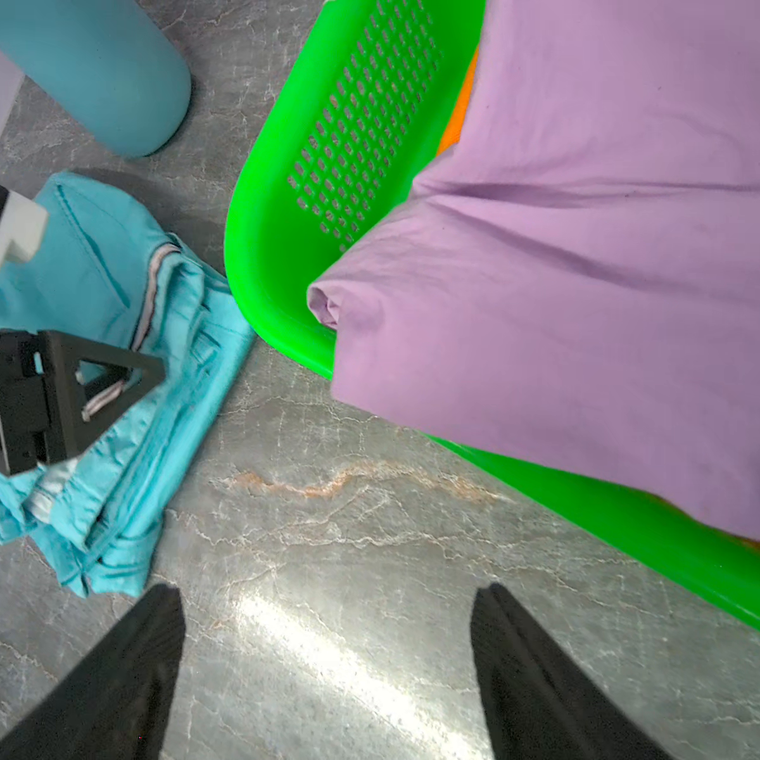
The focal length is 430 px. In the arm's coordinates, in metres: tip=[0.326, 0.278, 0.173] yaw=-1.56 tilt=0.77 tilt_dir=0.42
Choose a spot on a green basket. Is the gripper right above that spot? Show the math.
Green basket: at (359, 117)
Spot straight below the gripper: (420, 535)
Error right in the picture ≈ -0.013 m
Error up in the picture ≈ 0.201 m
Picture right, in the arm's axes = (cos(yaw), sin(yaw)) = (cos(-1.56), sin(-1.56)) = (0.011, -1.000)
Picture up, in the arm's axes = (-sin(yaw), cos(yaw)) = (1.000, 0.011)
Move = error right × picture right + error up × picture up = -0.013 × (0.011, -1.000) + 0.201 × (1.000, 0.011) = (0.201, 0.015) m
New position = tip + move = (0.326, 0.278) + (0.201, 0.015) = (0.527, 0.293) m
Length of the move = √(0.201² + 0.015²) = 0.202 m
Lined up (within 0.02 m)? 0.202 ≥ 0.02, so no
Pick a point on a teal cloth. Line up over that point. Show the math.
Teal cloth: at (97, 497)
Spot straight below the gripper: (420, 535)
Error right in the picture ≈ -0.208 m
Error up in the picture ≈ 0.016 m
Picture right, in the arm's axes = (cos(yaw), sin(yaw)) = (cos(-1.56), sin(-1.56)) = (0.011, -1.000)
Picture up, in the arm's axes = (-sin(yaw), cos(yaw)) = (1.000, 0.011)
Move = error right × picture right + error up × picture up = -0.208 × (0.011, -1.000) + 0.016 × (1.000, 0.011) = (0.014, 0.208) m
New position = tip + move = (0.326, 0.278) + (0.014, 0.208) = (0.340, 0.486) m
Length of the move = √(0.014² + 0.208²) = 0.208 m
Lined up already (within 0.02 m)? 0.208 ≥ 0.02, so no
